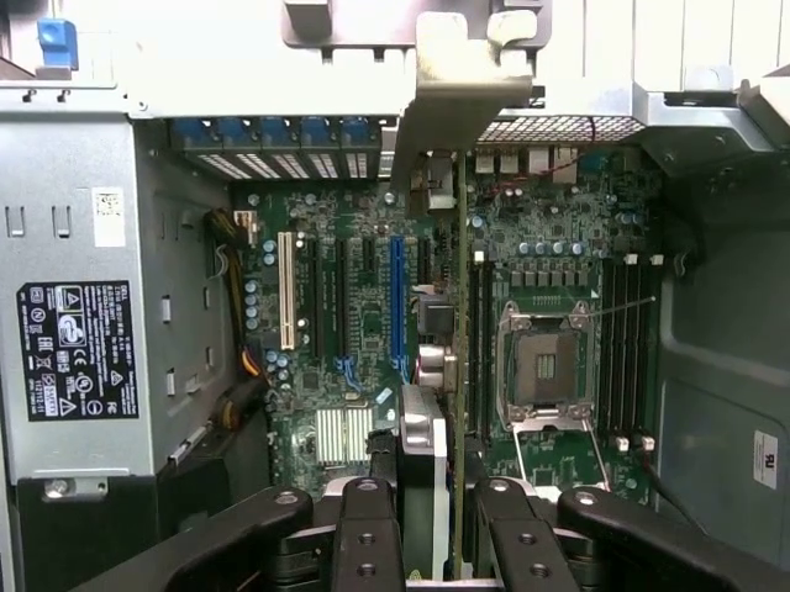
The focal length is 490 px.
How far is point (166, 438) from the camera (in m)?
0.240
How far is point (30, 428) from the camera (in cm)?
22.1
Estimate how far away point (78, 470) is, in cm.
22.4
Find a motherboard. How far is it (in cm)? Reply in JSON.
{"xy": [347, 268], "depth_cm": 36.4}
